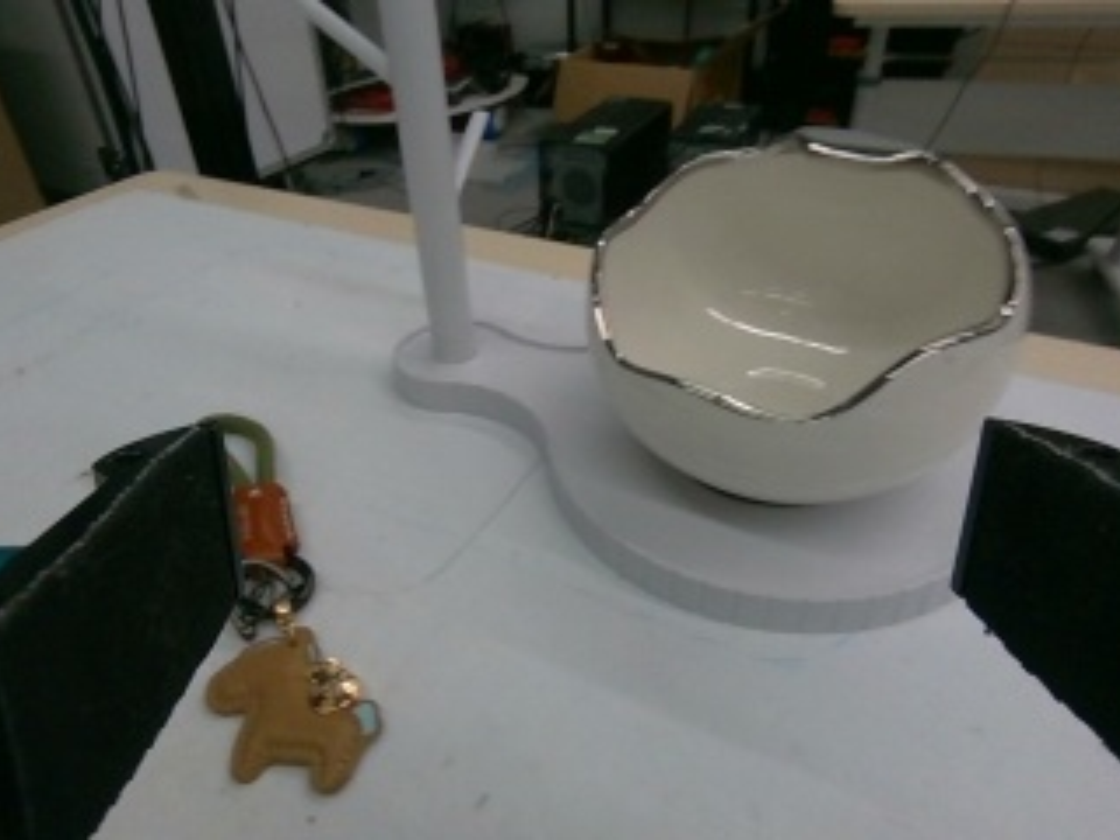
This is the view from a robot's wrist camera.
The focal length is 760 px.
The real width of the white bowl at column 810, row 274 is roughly 12 centimetres.
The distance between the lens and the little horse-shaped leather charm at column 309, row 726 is 22 centimetres.
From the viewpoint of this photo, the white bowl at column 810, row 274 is 29 centimetres away.
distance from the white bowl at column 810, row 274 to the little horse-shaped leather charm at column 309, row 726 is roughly 23 centimetres
